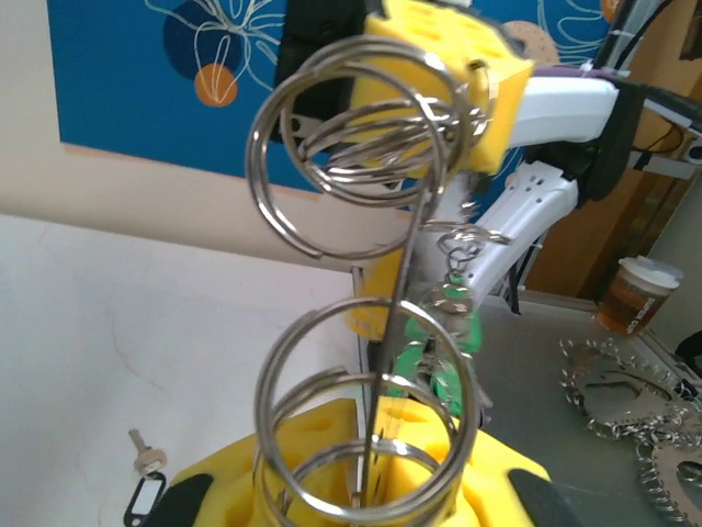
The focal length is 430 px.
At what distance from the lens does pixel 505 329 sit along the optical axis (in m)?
0.713

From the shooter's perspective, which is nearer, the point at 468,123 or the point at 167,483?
the point at 468,123

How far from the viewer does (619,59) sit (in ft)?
1.995

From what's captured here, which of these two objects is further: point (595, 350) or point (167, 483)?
point (595, 350)

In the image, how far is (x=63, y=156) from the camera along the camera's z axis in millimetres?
674

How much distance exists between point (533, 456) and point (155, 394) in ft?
1.392

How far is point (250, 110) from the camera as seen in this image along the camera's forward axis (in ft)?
2.140

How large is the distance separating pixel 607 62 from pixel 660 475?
0.546m

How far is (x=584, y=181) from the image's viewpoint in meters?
0.438

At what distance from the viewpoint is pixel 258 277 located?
27.06 inches

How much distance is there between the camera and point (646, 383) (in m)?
0.620

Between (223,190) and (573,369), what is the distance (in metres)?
0.612

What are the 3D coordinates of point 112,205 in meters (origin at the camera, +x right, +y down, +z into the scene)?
(-0.398, -0.095, 0.713)

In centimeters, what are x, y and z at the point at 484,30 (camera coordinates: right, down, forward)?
(4.3, -7.5, 13.8)

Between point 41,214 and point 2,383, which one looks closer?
point 2,383

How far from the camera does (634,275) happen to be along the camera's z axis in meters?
0.731

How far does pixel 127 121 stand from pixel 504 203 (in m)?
0.562

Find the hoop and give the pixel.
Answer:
(437, 157)

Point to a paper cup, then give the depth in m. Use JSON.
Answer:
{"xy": [636, 291], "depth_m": 0.734}

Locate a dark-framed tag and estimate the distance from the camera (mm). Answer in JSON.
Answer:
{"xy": [143, 483], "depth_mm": 367}
